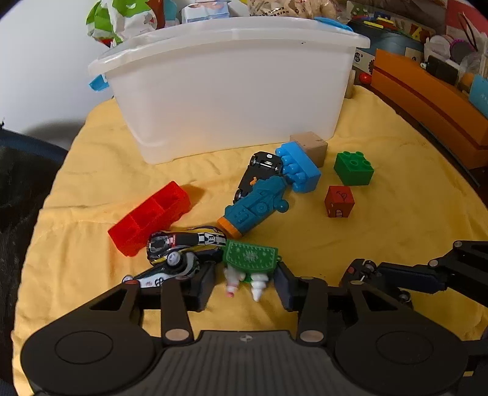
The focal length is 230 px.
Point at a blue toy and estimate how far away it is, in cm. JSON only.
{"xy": [256, 205], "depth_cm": 18.2}
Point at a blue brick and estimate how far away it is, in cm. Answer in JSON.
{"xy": [299, 170], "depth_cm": 20.4}
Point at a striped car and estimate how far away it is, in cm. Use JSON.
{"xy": [180, 243], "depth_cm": 16.6}
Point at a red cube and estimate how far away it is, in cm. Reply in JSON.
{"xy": [339, 200], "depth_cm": 18.2}
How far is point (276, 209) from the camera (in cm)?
20.2
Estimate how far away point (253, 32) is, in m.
0.138
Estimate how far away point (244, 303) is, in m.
0.153
